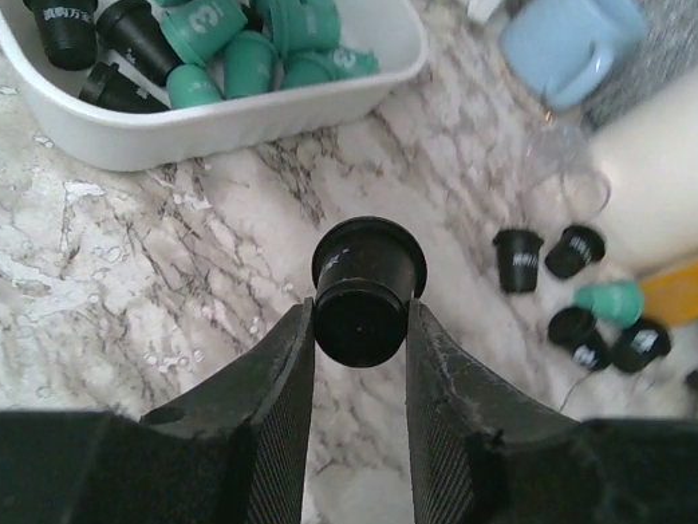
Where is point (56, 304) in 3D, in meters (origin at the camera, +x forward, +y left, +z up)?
(0.252, 0.138, -0.020)

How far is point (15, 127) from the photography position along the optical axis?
0.275 m

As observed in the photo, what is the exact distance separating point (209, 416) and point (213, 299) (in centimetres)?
21.6

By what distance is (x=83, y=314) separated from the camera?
0.255 meters

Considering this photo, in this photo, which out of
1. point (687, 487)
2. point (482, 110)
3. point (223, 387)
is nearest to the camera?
point (687, 487)

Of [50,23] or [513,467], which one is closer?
[513,467]

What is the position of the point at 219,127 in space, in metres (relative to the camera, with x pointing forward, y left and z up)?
(0.273, 0.067, 0.069)

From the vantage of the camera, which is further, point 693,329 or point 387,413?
point 693,329

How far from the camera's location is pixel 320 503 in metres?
0.268

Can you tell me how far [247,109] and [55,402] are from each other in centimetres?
16.1

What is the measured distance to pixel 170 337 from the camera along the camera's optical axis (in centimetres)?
26.8

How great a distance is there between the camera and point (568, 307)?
375mm

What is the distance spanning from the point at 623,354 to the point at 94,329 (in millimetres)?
349

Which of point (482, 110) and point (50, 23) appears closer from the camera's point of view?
point (50, 23)

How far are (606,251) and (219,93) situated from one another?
0.995 feet

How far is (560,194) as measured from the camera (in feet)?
1.454

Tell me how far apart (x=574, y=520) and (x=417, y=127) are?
0.391 m

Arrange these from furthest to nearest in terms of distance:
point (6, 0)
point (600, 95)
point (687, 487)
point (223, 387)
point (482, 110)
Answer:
point (600, 95) > point (482, 110) > point (6, 0) > point (223, 387) > point (687, 487)

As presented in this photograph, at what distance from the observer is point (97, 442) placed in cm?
3.3

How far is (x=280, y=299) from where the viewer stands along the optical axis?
0.989ft

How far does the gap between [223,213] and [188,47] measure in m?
0.094

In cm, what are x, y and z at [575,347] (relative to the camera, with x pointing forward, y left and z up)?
(35.6, -15.6, -5.9)

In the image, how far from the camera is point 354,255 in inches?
5.97
